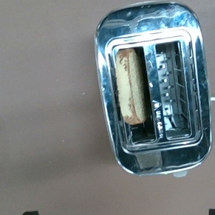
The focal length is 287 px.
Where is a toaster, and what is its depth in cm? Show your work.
Position in the image: (154, 88)
Endpoints: (142, 3), (165, 173)
Size in pixels = √((165 − 142)² + (173 − 3)²) = 172 px
True size ≈ 24.6 cm
Depth = focal length × true size / size in pixels = 287 × 24.6 / 172 = 41.0 cm
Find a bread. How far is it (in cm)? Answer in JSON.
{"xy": [131, 87], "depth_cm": 40.9}
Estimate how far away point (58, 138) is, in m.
0.60
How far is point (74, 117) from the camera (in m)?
0.59
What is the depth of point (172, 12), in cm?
38.3
